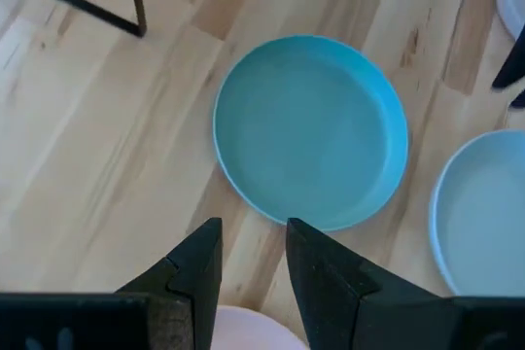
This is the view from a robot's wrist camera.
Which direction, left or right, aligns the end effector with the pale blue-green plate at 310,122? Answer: I'm going with right.
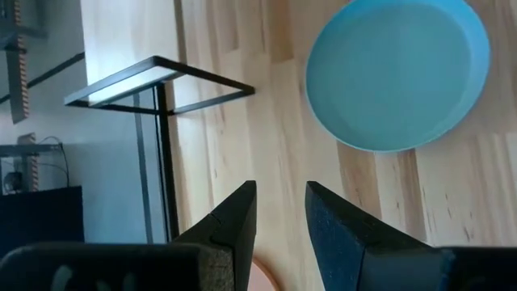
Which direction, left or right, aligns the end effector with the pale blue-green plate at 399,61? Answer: I'm going with right.
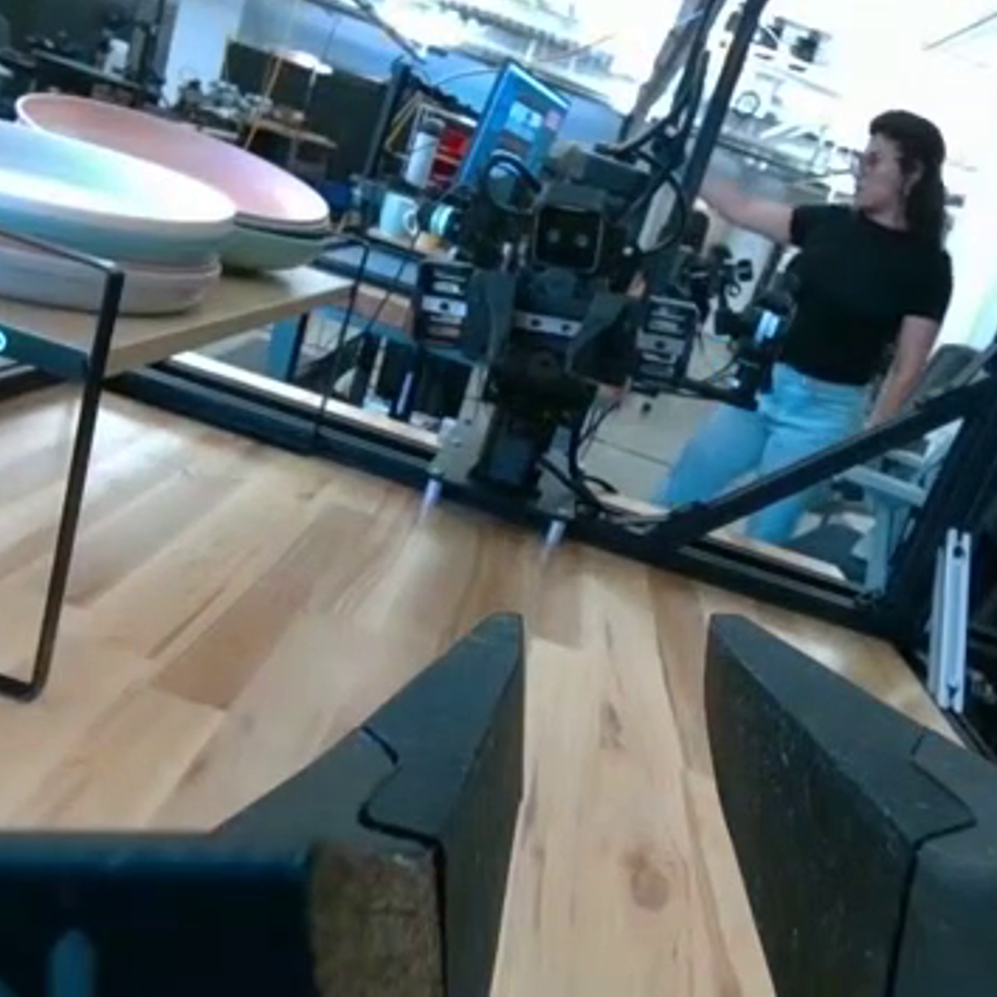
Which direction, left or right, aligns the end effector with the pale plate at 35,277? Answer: I'm going with left.
